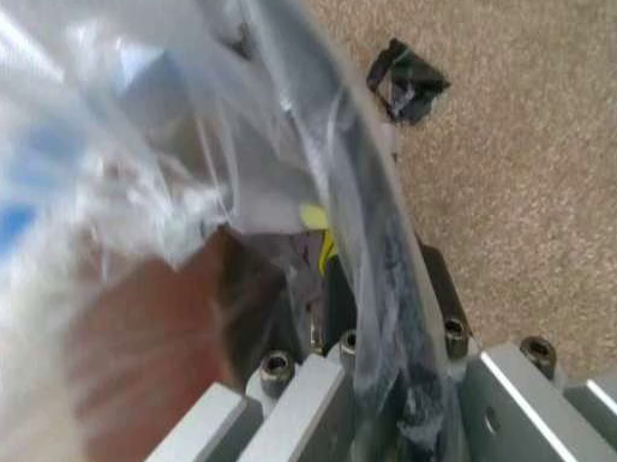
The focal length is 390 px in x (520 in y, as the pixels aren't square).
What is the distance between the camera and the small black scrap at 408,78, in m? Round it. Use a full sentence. From the lens, the small black scrap at 408,78 is about 0.34 m away.
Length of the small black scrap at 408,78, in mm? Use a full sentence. The physical length of the small black scrap at 408,78 comes to roughly 63 mm.
